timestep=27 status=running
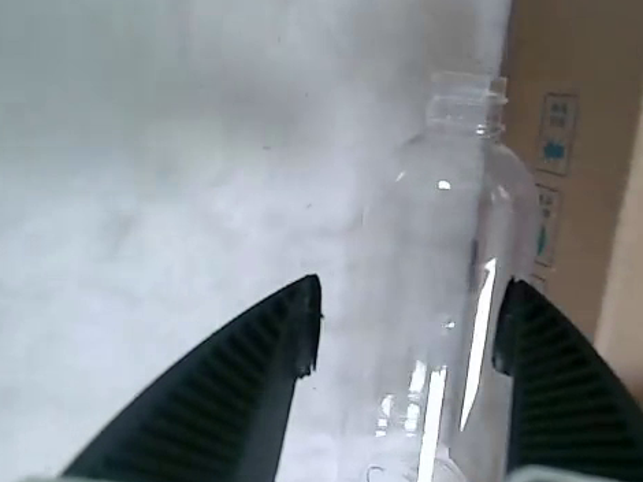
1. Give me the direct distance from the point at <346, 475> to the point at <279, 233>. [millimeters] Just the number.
82
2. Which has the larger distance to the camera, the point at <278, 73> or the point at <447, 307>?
point at <447, 307>
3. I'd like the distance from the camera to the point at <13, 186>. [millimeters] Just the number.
147
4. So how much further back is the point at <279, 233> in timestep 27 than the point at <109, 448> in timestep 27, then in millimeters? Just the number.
78
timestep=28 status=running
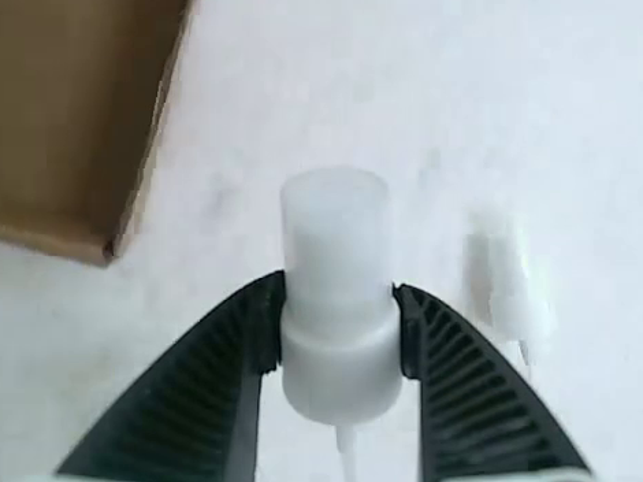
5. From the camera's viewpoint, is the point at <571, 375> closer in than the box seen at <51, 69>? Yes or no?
No
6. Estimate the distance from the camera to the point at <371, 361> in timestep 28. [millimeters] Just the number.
122
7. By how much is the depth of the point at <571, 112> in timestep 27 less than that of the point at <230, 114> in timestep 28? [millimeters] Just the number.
74
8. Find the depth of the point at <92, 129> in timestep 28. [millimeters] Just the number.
221
